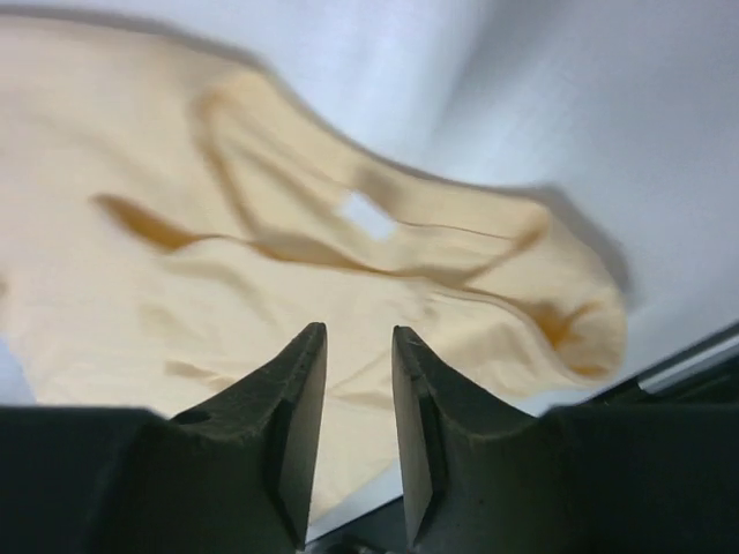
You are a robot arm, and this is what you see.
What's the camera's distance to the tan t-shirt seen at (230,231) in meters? Approximately 0.243 m.
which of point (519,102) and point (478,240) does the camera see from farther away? It would be point (478,240).
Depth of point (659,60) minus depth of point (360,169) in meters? My estimate is -0.056 m.
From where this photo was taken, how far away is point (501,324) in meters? Roughly 0.243 m from the viewpoint.
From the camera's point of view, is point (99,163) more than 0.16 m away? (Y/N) Y
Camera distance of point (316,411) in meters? Somewhere near 0.116 m.
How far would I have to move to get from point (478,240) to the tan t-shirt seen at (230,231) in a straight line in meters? It comes to 0.129 m.
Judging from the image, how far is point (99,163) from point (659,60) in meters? About 0.244 m apart.
